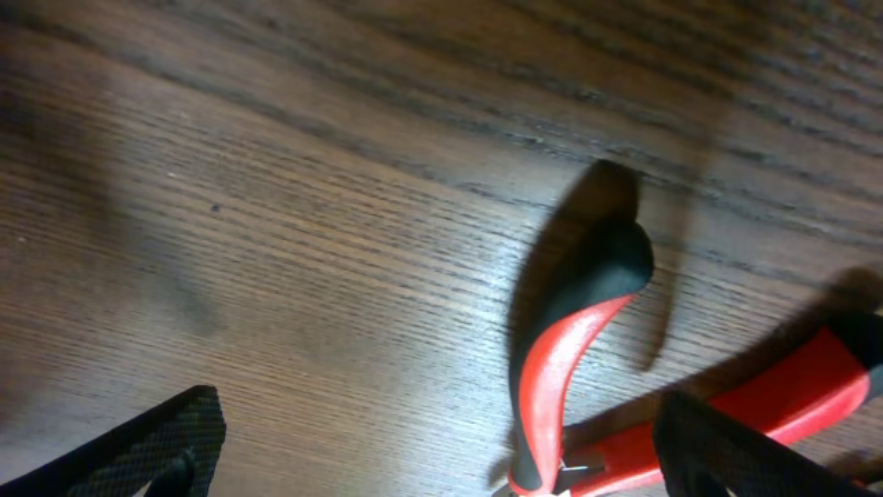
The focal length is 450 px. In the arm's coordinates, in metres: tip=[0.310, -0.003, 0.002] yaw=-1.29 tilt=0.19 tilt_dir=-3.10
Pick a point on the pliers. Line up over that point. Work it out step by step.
Pliers: pixel (807, 392)
Going straight down, the gripper lands at: (439, 362)
Gap right in the picture: about 0.073 m
Gap up in the picture: about 0.009 m, after correcting for the viewing angle (in raw pixels, the point is below the landing spot)
Picture right, in the arm's axes = (cos(yaw), sin(yaw)) = (cos(-1.29), sin(-1.29)) = (0.277, -0.961)
Picture up, in the arm's axes = (-sin(yaw), cos(yaw)) = (0.961, 0.277)
Move = gap right * picture right + gap up * picture up = 0.073 * (0.277, -0.961) + 0.009 * (0.961, 0.277) = (0.029, -0.068) m
Target = tip + move = (0.310, -0.003) + (0.029, -0.068) = (0.339, -0.071) m
Distance to move = sqrt(0.029^2 + (-0.068)^2) = 0.074 m
Lined up before moving (within 0.02 m)? 0.074 >= 0.02, so no
